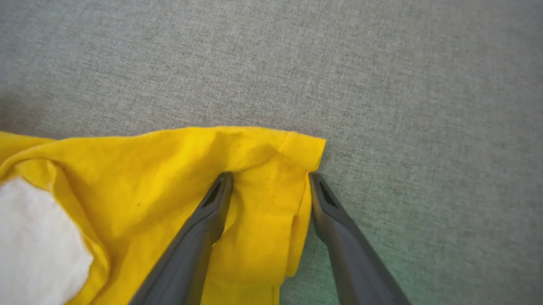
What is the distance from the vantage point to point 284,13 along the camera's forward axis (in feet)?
0.391

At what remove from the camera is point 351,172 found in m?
0.099

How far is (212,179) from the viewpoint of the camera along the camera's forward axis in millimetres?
95

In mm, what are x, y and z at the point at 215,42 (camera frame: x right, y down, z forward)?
(-30, -60, 114)

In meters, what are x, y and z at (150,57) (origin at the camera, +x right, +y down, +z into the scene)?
(-0.065, -0.051, 0.112)

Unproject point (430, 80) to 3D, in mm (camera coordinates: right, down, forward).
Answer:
(86, -38, 109)

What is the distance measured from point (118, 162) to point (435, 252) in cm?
14.5

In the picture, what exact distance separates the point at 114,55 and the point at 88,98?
0.090ft

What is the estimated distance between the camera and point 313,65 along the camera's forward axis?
0.111 meters

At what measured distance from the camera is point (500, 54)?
0.114 m

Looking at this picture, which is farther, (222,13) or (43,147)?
(222,13)

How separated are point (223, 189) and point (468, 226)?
0.114 m

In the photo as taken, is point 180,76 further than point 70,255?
Yes

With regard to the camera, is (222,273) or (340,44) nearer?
(222,273)

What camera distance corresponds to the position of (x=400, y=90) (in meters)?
0.108

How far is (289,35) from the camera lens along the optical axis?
115 millimetres

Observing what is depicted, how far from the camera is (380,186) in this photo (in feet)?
0.320

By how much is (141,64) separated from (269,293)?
129mm

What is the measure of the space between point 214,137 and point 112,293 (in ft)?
0.254

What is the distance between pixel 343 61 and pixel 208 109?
76mm

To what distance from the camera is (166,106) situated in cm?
10.6
